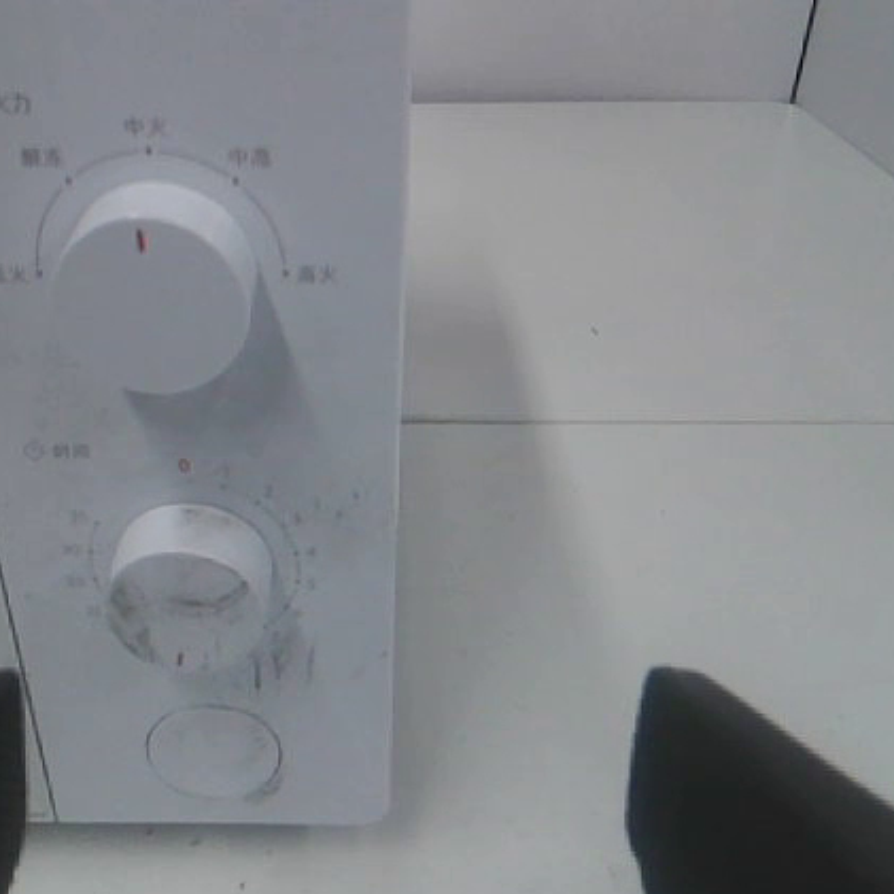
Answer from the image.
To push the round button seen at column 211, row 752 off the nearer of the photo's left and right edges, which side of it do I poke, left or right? right
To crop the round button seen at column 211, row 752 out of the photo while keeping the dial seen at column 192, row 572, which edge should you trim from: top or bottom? bottom
